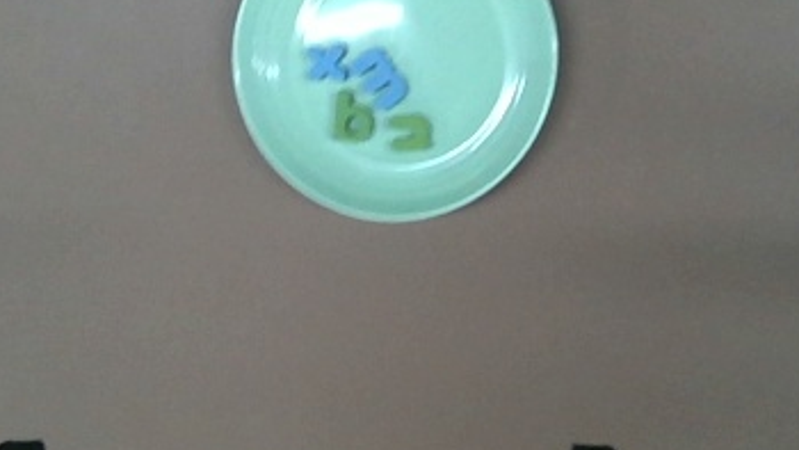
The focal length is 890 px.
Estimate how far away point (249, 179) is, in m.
0.59
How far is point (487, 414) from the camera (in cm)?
58.6
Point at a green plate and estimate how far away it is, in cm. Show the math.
Position in the image: (393, 30)
Edges: (233, 55), (555, 55)
Size in the image = 555 − 233 = 322 px
Physical size ≈ 19.8 cm
Distance from the camera = focal length × physical size ÷ size in the image = 890 × 19.8 ÷ 322 = 54.7 cm
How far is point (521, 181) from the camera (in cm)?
56.2
